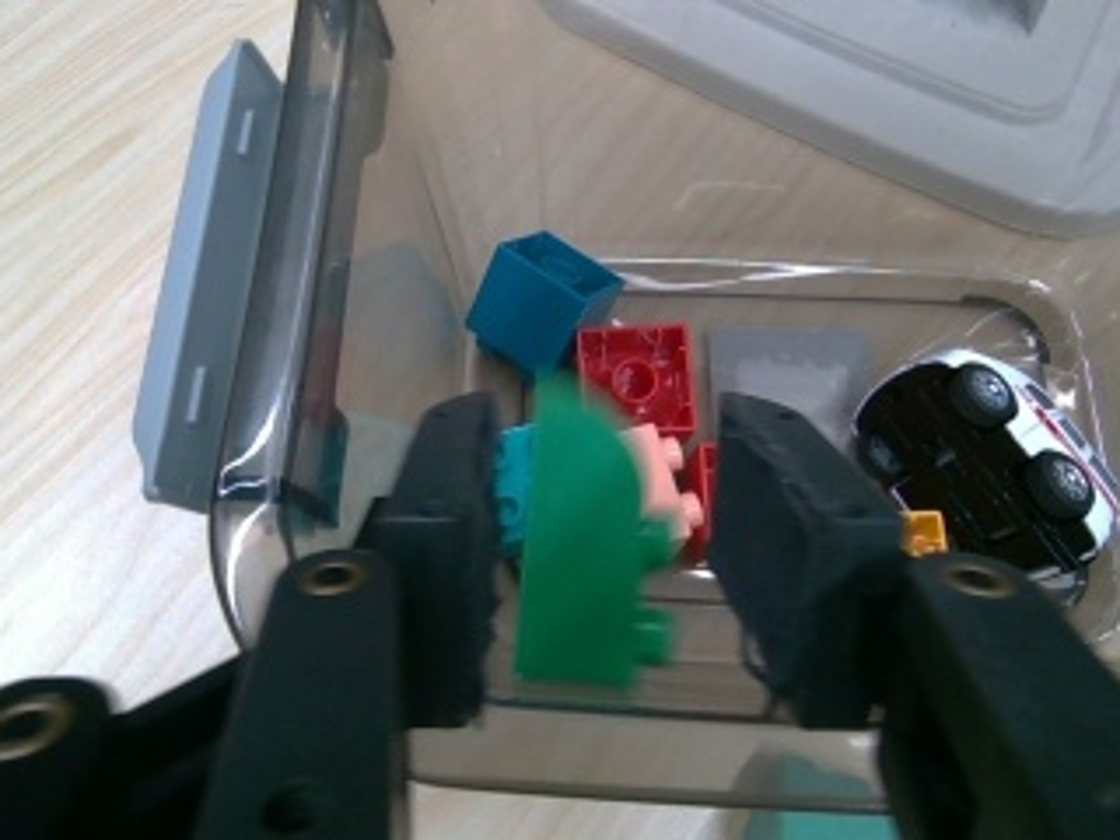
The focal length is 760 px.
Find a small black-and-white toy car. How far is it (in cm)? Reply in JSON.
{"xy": [985, 453], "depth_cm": 19.5}
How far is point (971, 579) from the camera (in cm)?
7.2
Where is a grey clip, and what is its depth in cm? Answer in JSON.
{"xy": [204, 323], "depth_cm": 12.9}
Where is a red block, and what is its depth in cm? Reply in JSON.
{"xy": [638, 376], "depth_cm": 21.3}
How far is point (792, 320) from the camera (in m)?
0.249
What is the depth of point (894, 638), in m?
0.075
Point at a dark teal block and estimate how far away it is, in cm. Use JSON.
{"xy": [544, 302], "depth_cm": 21.5}
